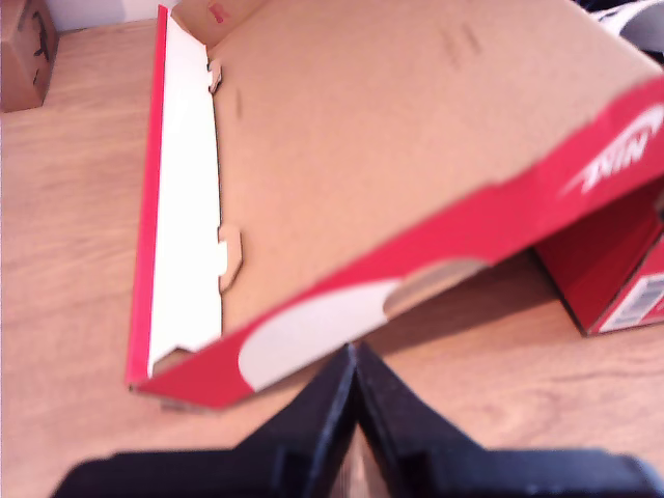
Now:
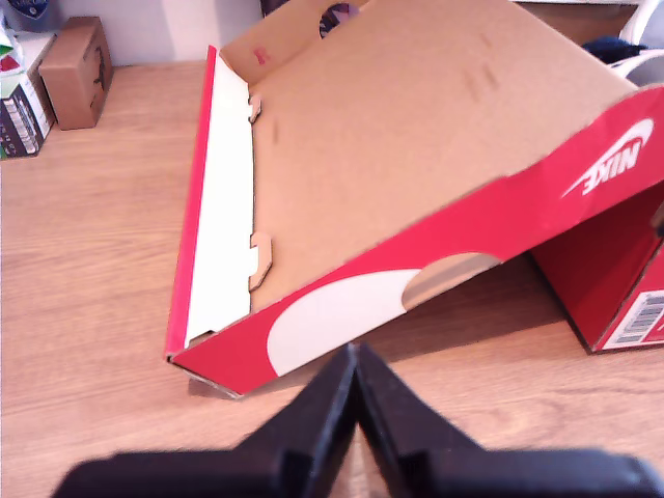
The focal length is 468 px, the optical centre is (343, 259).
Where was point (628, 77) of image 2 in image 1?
[622, 29]
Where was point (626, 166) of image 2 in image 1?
[631, 157]
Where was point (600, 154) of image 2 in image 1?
[602, 148]
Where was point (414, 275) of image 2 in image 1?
[395, 285]
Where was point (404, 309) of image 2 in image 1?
[386, 317]
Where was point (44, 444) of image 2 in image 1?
[12, 478]
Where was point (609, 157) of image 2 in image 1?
[613, 149]
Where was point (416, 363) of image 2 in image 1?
[404, 358]
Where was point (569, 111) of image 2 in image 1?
[561, 80]
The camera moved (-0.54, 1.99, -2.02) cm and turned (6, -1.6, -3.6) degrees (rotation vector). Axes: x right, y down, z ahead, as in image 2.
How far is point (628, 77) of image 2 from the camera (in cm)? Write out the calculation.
Match in image 1: (622, 29)
Lens distortion: small
Corrected for the turn = (622, 29) rotated by (-6, 1.6, 3.6) degrees = (640, 101)
Shift in y = 101 - 77 = 24 px
Pixels from centre = 101 - 259 = -158 px
Depth = (focal length * move down - pixels from centre * move ahead) / shift = (468 * 1.99 - (-158) * (-2.02)) / 24 = (931.32 - 319.16) / 24 = 612.16 / 24 = 25.5 cm
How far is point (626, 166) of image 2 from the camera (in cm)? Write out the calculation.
Match in image 1: (631, 157)
Lens distortion: small
Corrected for the turn = (631, 157) rotated by (-6, 1.6, 3.6) degrees = (649, 225)
Shift in y = 225 - 166 = 59 px
Pixels from centre = 225 - 259 = -34 px
Depth = (focal length * move down - pixels from centre * move ahead) / shift = (468 * 1.99 - (-34) * (-2.02)) / 59 = (931.32 - 68.68) / 59 = 862.64 / 59 = 14.6 cm
